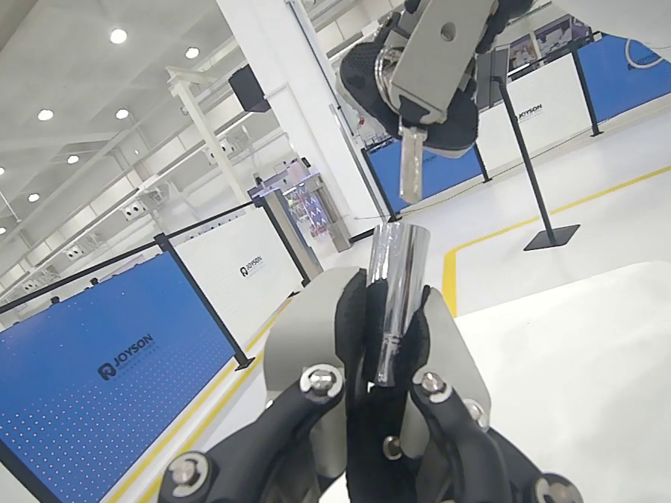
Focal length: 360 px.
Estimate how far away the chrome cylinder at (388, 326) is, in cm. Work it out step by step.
Physical size ≈ 5.1 cm
Endpoints: (381, 386), (403, 223)
Size in pixels = √((403 − 381)² + (386 − 223)²) = 164 px
Distance = focal length × physical size / size in pixels = 360 × 5.1 / 164 = 11.2 cm
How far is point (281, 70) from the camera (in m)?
4.340
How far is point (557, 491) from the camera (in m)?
0.071
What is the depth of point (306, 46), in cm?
420.8
